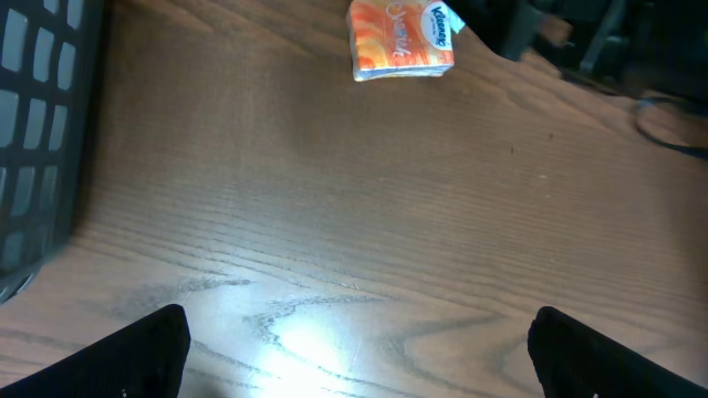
Distance from the end of the fingers to the orange packet, please. Reply in plain English.
Answer: From the end effector fingertips to the orange packet it is 8.6 inches.
